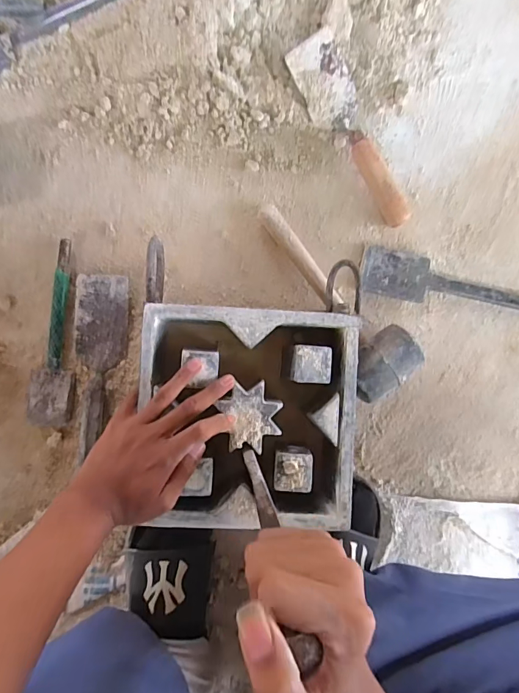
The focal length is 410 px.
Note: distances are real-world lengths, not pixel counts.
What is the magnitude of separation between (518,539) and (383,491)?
0.205 m

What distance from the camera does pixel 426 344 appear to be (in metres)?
0.575

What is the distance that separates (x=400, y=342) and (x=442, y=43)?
0.459 meters

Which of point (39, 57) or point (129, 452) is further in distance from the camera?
point (39, 57)

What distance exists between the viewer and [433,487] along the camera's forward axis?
58.0 centimetres

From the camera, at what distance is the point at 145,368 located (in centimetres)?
42.6

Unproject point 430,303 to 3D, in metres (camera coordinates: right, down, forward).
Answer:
(0.242, -0.061, 0.580)

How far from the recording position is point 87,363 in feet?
1.812

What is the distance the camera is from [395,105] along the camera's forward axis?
59.4cm

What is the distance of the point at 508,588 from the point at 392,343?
28.4 cm

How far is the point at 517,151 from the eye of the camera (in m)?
0.605

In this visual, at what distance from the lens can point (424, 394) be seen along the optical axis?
57.5 cm

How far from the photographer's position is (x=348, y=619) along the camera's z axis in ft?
0.669

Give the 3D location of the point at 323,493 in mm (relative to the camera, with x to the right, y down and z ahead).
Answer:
(77, 177, 496)

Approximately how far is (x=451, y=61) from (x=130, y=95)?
46.6 centimetres

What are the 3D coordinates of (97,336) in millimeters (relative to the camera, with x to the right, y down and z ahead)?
(-218, -14, 552)

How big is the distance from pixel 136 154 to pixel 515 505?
2.372ft

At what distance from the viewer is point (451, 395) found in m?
0.580

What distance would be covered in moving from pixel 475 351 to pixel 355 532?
30.1cm

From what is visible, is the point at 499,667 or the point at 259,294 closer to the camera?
the point at 499,667
